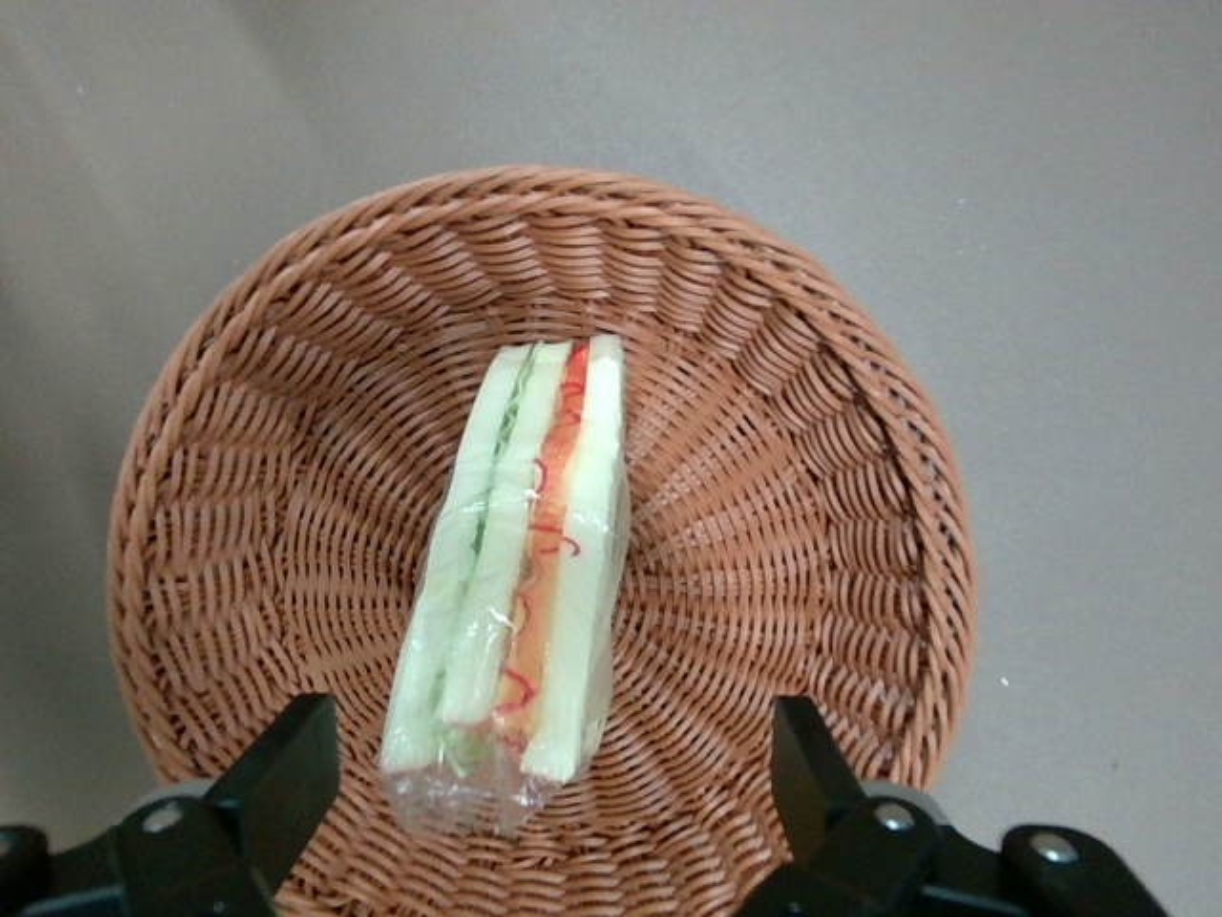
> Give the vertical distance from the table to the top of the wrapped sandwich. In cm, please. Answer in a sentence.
It reaches 13.4 cm.
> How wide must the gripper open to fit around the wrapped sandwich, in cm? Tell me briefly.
The wrapped sandwich: about 5.2 cm.
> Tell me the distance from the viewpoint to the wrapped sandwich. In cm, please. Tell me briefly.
Looks like 17.8 cm.
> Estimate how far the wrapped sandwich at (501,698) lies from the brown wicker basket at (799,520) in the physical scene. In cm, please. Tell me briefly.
About 14.8 cm, straight-line.
